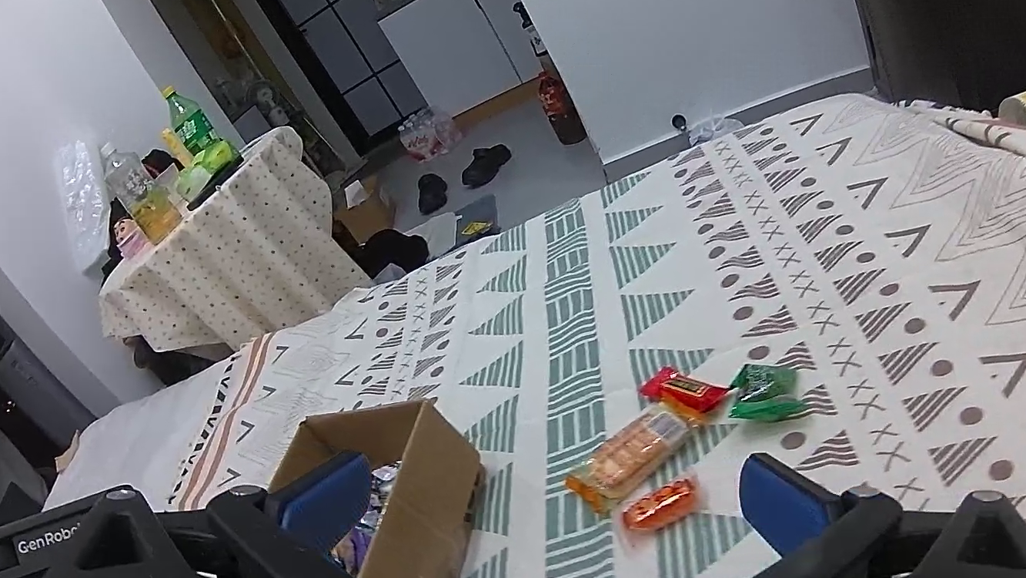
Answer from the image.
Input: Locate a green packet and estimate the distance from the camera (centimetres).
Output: 765,392, 37.1 centimeters
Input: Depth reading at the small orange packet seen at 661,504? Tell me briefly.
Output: Looks like 35.5 centimeters.
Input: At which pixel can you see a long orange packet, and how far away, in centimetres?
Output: 630,450, 39.8 centimeters
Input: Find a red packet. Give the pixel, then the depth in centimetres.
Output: 684,392, 42.7 centimeters
